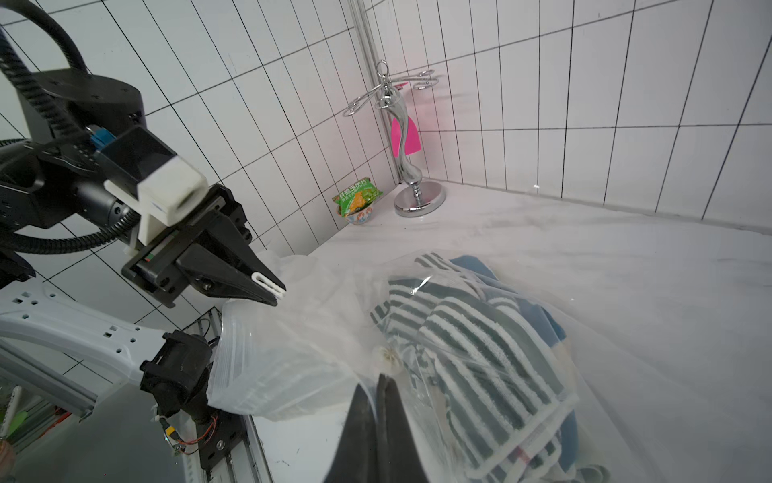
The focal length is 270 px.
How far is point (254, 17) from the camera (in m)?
0.62
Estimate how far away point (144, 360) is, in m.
0.37
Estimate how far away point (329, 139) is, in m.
0.81
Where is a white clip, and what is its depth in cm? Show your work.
Position in the image: (258, 277)
Endpoints: (252, 274), (283, 295)
Span in the image = √((283 − 252)² + (295 − 274)²) = 37 px
Real span ≈ 3.1 cm
Depth = focal length × real span / span in the image = 270 × 3.1 / 37 = 22.6 cm
